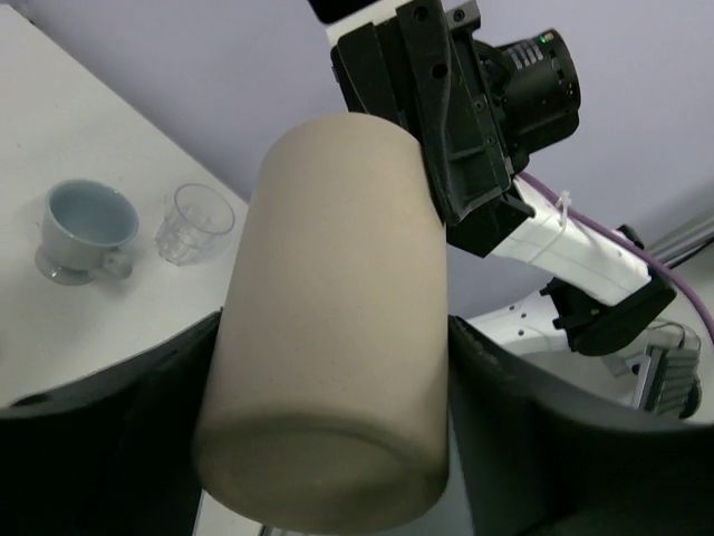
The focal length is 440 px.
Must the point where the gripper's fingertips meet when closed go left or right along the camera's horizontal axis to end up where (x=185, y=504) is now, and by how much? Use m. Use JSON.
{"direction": "left", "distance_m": 0.040}

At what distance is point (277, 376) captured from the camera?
0.096 meters

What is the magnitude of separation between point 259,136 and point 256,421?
718mm

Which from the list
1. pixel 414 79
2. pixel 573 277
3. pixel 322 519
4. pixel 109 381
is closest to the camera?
pixel 109 381

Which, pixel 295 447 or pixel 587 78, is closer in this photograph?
pixel 295 447

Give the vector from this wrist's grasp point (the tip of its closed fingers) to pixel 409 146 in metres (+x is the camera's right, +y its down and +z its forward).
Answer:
(0.026, -0.064, 0.014)

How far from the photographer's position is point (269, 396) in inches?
3.70

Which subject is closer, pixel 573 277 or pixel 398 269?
pixel 398 269

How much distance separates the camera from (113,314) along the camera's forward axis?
500mm

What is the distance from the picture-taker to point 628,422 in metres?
0.063

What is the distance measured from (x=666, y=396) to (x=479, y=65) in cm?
65.9

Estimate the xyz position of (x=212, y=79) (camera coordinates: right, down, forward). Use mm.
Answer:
(-233, -311, 706)

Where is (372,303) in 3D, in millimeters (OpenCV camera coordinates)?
(4, 8, 109)

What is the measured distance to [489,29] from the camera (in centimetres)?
60.9

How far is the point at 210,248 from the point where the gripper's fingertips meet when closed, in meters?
0.491

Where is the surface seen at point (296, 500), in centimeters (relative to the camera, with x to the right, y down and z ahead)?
(-1.5, 5.8, 11.0)

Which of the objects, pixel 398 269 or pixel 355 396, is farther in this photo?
pixel 398 269

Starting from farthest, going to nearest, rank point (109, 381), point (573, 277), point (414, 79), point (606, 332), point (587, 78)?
point (587, 78) → point (606, 332) → point (573, 277) → point (414, 79) → point (109, 381)

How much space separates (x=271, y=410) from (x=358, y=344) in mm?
24

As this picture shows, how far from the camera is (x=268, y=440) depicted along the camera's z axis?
0.096 meters

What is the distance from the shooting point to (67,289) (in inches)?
18.92

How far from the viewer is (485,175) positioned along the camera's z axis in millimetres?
218

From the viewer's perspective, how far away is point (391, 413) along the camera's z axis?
95mm

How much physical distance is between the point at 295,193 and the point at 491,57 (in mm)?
201

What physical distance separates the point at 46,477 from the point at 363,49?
20.7 cm

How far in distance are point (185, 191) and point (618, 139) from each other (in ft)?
2.084

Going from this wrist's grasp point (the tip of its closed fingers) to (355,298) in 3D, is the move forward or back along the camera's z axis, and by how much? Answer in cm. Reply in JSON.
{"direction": "back", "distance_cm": 4.1}
